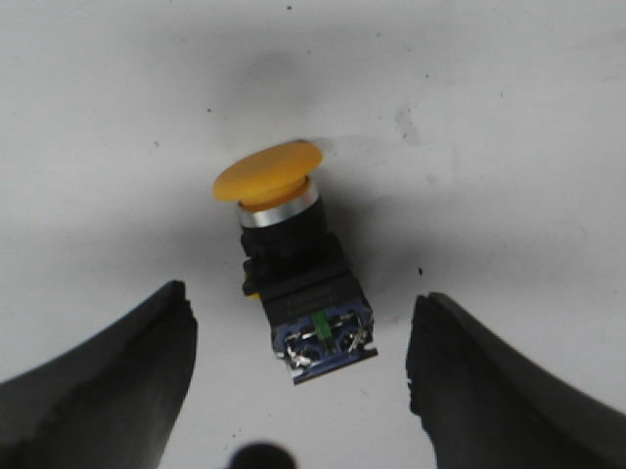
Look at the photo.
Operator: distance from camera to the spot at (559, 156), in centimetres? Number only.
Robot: 18.5
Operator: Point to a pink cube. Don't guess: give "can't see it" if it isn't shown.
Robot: can't see it
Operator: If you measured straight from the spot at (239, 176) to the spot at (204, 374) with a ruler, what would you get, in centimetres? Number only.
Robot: 9.0
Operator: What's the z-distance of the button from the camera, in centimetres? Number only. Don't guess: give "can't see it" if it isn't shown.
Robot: 15.7
